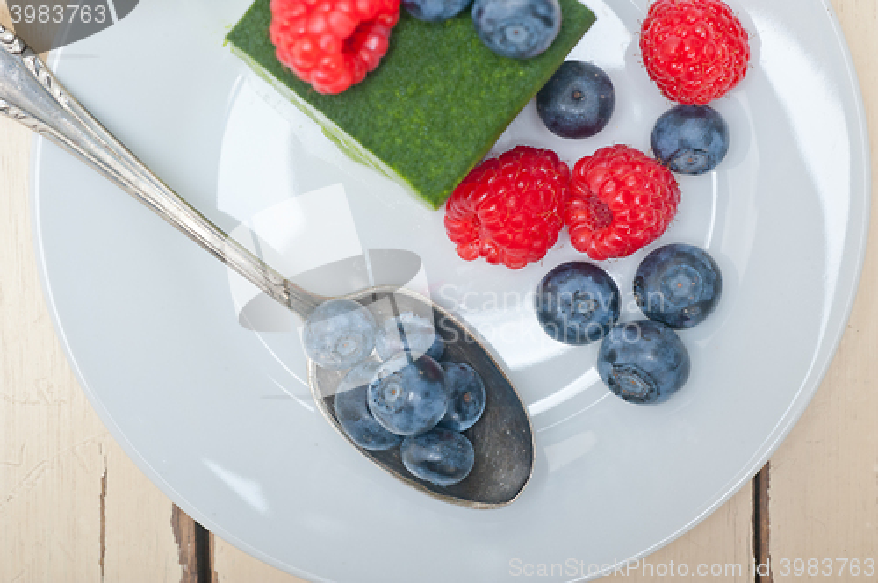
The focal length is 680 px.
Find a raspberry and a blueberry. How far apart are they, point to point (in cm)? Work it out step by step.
Raspberry: at (510, 208), depth: about 12.2 cm
Blueberry: at (576, 302), depth: about 12.9 cm
Gap across the image: about 2.2 cm
Depth gap = 12.9 - 12.2 = 0.7 cm
Straight-line distance = sqrt(gap across the image^2 + depth gap^2) = sqrt(2.2^2 + 0.7^2) = 2.3 cm
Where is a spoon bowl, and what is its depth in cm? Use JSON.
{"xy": [485, 436], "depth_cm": 13.5}
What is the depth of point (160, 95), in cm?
13.3
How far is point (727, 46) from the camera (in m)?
0.121
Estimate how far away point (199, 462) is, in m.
0.135
